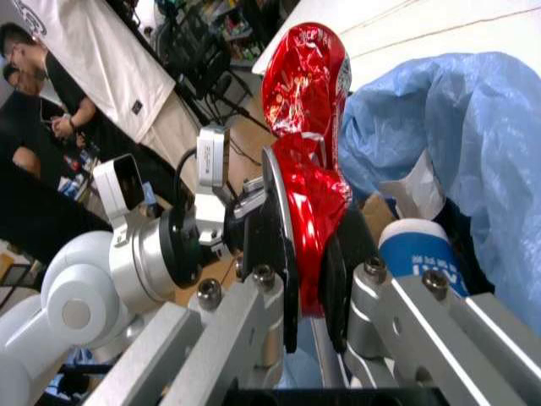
**Question:** What is the distance between the camera and the spot at (x=307, y=75)?
**Answer:** 0.128 m

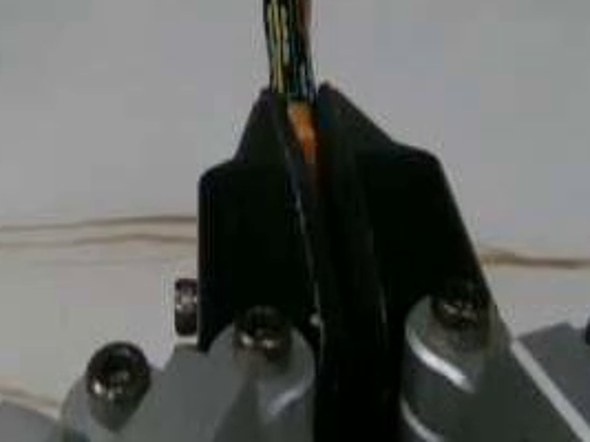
**Question:** What is the distance between the camera and the spot at (x=127, y=244)?
**Answer:** 0.357 m

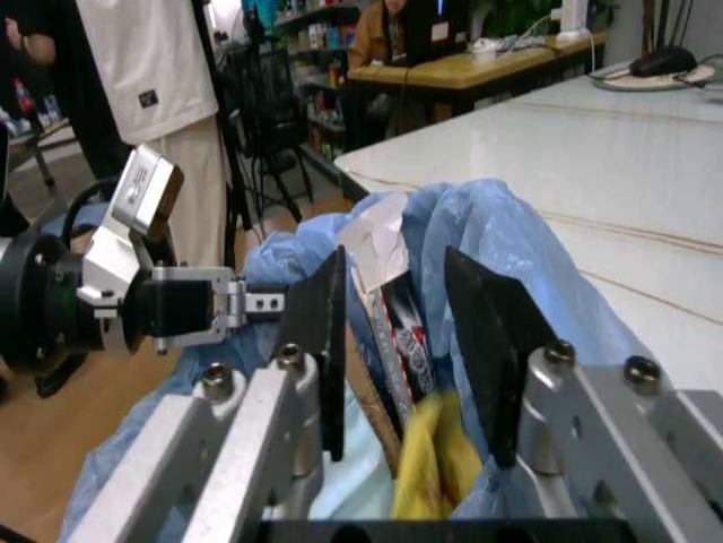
**Question:** What is the distance between the camera and the spot at (x=314, y=178)?
**Answer:** 3.082 m

